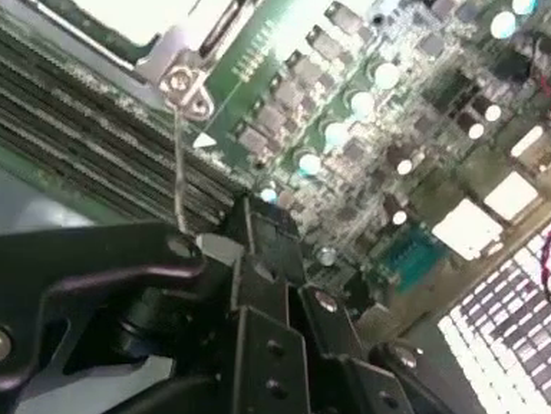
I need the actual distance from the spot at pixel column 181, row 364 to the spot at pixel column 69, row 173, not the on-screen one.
129 mm
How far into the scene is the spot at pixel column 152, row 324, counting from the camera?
107 mm
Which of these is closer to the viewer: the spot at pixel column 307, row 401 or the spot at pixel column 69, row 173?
the spot at pixel column 307, row 401
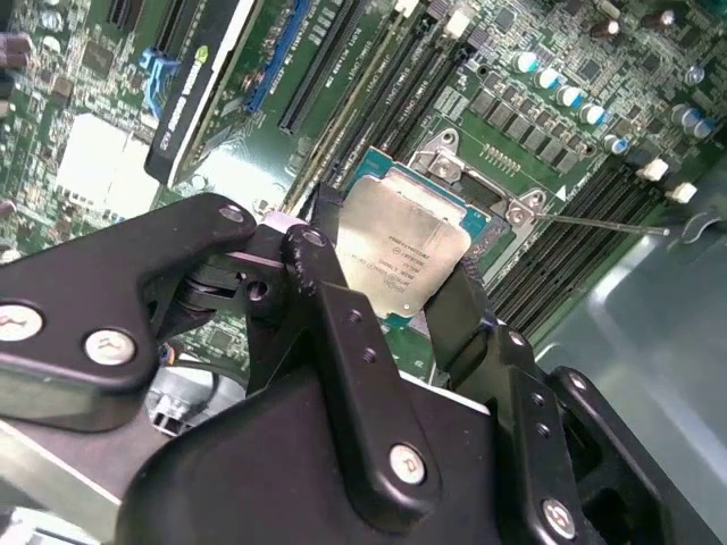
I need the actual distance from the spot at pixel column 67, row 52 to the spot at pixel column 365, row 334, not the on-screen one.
209 mm
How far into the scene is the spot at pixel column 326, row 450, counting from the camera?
68 mm
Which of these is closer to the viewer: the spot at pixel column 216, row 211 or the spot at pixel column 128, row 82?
the spot at pixel column 216, row 211
